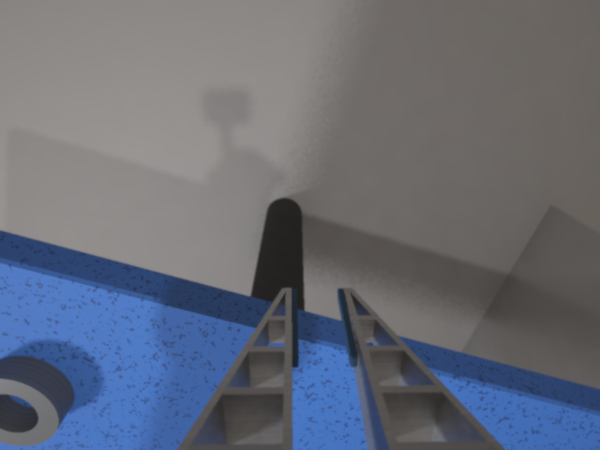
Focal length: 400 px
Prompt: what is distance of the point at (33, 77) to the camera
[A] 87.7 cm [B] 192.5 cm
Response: [A] 87.7 cm

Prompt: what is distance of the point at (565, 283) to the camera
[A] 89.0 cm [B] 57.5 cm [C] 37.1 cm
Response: [A] 89.0 cm

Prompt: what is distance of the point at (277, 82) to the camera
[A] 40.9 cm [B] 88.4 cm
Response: [B] 88.4 cm

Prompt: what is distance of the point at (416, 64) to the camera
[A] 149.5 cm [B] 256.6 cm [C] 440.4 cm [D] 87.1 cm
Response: [D] 87.1 cm

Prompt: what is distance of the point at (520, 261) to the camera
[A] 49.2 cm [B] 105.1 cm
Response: [B] 105.1 cm

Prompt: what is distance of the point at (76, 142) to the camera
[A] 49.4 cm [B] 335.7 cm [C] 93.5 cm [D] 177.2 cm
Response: [C] 93.5 cm

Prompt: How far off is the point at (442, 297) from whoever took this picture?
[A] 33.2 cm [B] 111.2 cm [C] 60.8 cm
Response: [B] 111.2 cm

